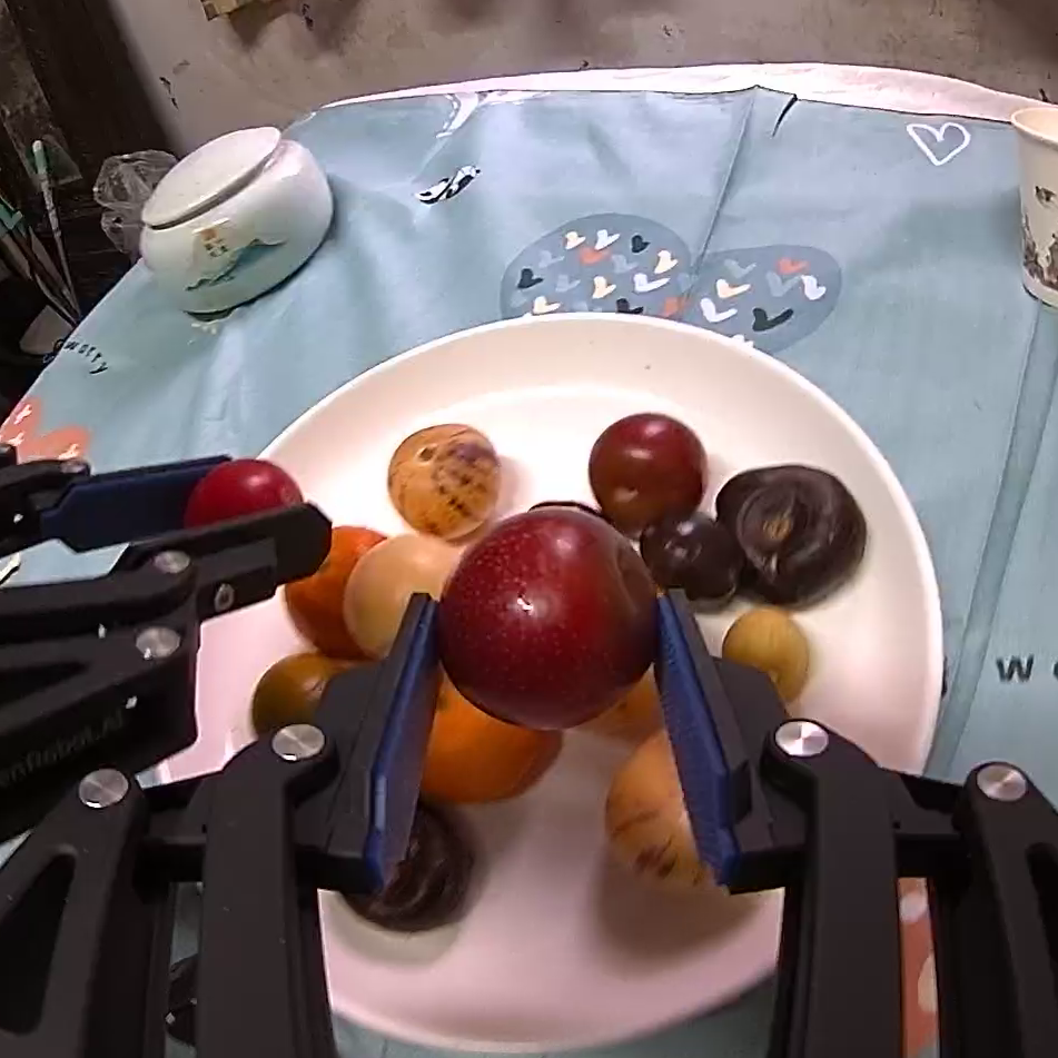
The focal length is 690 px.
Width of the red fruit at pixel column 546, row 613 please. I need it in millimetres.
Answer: About 37 mm.
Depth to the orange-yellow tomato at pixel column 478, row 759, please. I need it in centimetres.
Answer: About 16.6 cm.
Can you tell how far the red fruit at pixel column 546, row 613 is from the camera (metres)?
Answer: About 0.101 m.
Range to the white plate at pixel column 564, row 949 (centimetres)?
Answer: About 14.8 cm.
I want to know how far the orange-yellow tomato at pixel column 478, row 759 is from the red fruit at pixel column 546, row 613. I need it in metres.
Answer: About 0.089 m.
